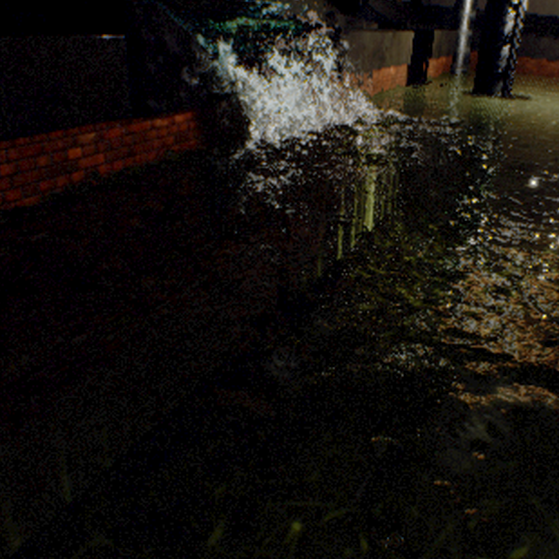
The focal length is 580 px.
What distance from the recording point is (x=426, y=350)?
33.1 feet

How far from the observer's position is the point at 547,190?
18.8 m

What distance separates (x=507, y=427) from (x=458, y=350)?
1997 millimetres

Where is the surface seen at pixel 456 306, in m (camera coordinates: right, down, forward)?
(3.76, 0.56, 11.63)

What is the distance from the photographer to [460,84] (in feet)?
56.4

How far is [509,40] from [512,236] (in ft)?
17.9

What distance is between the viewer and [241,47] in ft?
27.5

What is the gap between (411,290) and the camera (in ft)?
39.3

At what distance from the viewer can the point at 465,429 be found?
8.52 metres

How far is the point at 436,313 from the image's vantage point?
445 inches

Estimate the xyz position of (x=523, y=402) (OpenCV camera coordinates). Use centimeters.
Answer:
(410, 205, 910)

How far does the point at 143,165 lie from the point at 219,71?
57.8 inches

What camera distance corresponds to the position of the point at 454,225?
46.0ft

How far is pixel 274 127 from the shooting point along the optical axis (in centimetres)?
804

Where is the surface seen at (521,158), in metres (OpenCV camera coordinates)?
(8.93, -4.44, 19.91)

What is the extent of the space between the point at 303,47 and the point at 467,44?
35.6 ft
